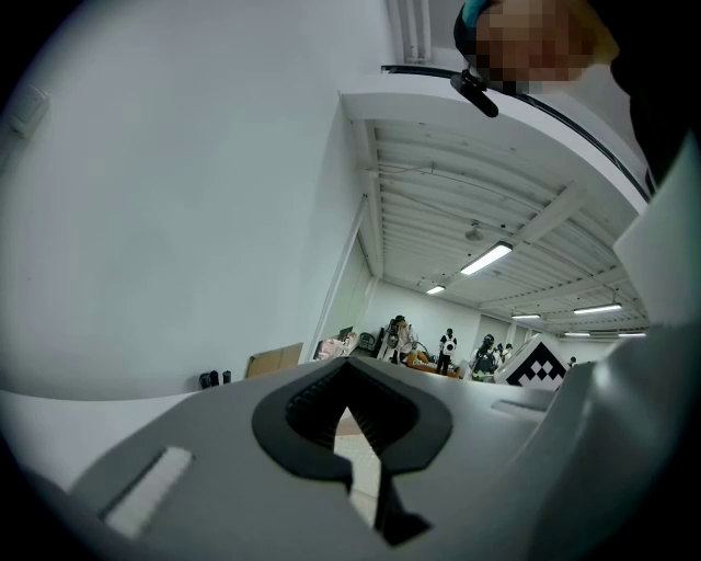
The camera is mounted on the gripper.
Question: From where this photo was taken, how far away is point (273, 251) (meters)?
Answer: 0.76 m

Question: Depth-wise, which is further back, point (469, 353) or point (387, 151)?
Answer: Point (469, 353)

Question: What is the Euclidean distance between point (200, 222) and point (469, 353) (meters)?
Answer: 6.74 m

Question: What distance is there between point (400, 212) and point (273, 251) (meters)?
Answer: 2.01 m

